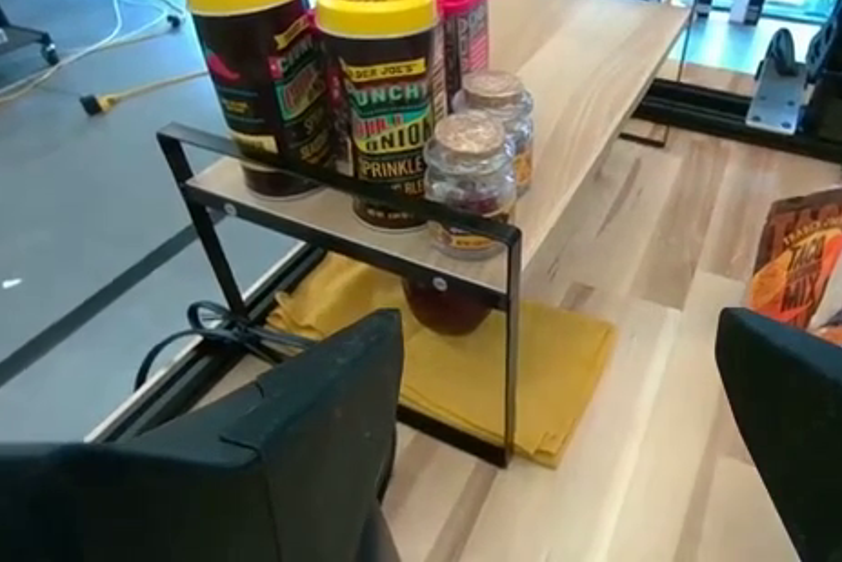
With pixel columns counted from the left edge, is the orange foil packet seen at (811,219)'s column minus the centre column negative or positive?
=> Positive
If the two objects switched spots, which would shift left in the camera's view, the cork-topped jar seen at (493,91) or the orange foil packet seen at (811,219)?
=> The orange foil packet
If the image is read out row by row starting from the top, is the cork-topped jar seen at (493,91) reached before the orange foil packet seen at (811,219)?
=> Yes
